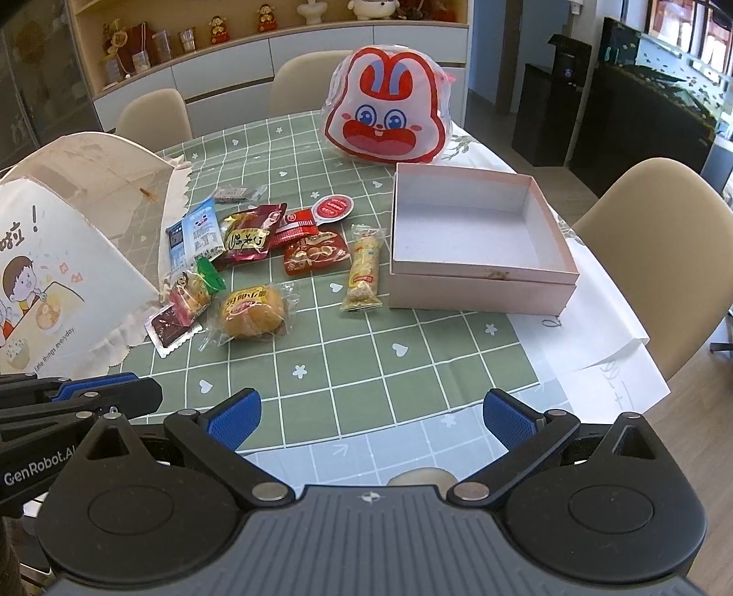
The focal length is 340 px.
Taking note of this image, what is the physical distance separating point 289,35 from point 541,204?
4.100 feet

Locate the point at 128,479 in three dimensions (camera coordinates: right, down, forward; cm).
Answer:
(-4.9, 3.4, 4.9)

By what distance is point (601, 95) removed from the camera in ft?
4.892

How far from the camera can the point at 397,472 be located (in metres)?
0.264

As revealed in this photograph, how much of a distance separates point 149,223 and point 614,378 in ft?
2.367

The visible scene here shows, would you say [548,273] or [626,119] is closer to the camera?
[548,273]

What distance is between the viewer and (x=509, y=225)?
455 millimetres

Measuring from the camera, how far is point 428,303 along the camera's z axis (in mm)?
356

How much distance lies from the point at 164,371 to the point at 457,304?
1.079 feet

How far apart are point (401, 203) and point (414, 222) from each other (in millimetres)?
38

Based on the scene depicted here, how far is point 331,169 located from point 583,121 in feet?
7.286

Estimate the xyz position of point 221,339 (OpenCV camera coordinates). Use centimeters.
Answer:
(-16.3, 3.2, 34.5)

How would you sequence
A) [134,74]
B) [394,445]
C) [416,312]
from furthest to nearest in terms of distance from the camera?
1. [134,74]
2. [416,312]
3. [394,445]

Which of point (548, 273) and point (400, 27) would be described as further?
point (400, 27)

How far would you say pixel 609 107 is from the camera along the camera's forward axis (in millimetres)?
1474

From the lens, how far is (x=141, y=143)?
2.986 ft

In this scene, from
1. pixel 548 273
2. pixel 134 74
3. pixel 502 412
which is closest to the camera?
pixel 502 412

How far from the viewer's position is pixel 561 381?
0.305 meters

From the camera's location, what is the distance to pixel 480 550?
4.1 centimetres

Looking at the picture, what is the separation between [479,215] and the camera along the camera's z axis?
0.465 m

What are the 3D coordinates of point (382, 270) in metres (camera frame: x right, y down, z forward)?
(0.013, -0.046, 0.402)

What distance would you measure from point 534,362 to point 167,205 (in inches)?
23.96

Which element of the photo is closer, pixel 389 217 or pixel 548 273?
pixel 548 273
